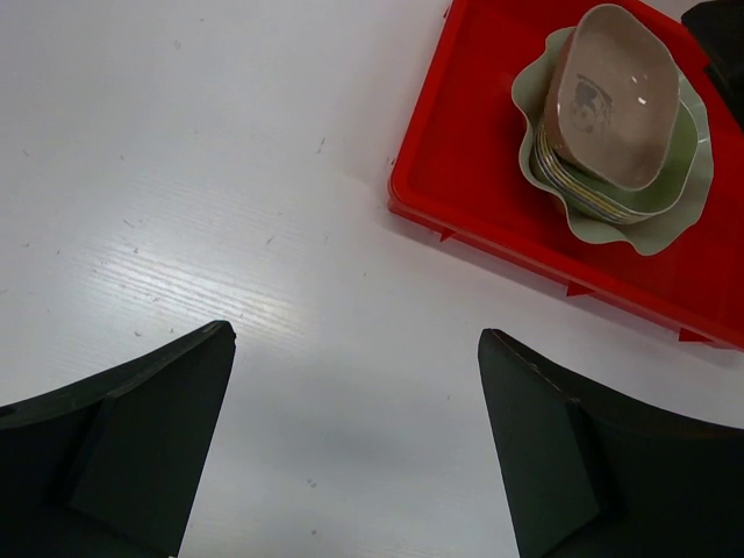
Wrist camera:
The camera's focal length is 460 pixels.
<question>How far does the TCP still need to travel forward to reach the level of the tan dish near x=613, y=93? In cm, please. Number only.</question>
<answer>35.9</answer>
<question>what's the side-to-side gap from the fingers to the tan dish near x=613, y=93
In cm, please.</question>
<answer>24.7 to the right</answer>
